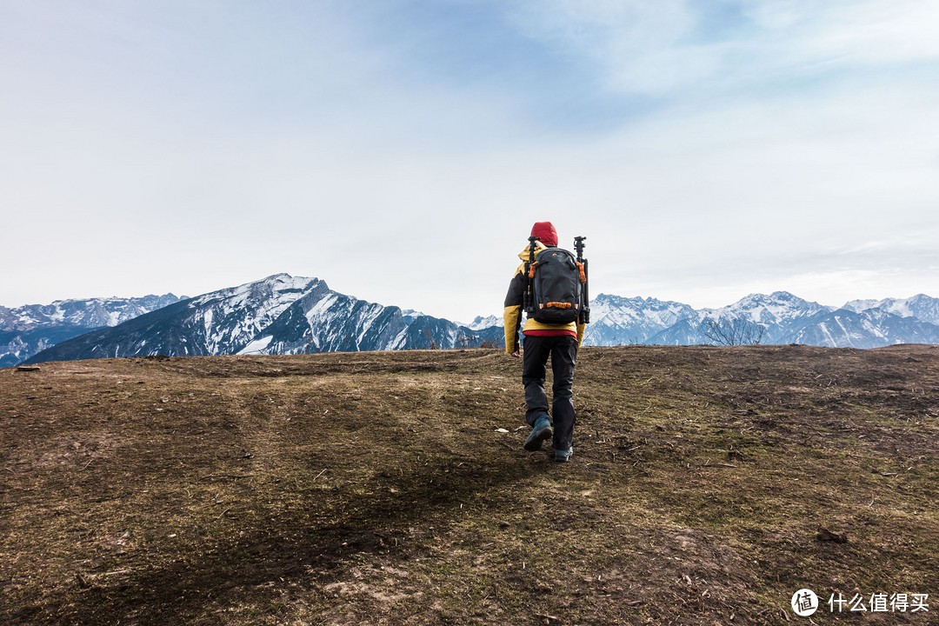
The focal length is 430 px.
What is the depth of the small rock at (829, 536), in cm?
416.0
